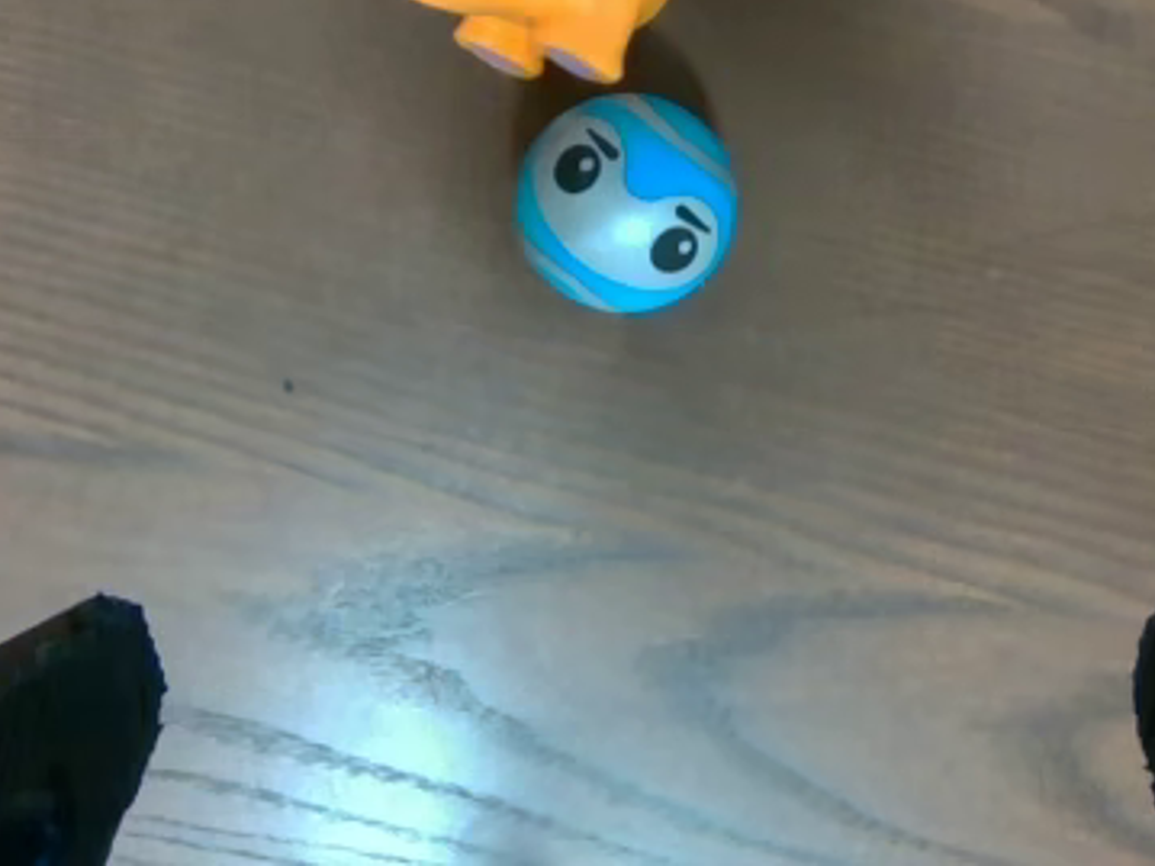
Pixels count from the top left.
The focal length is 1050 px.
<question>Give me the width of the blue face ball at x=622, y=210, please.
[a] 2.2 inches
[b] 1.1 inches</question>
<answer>a</answer>
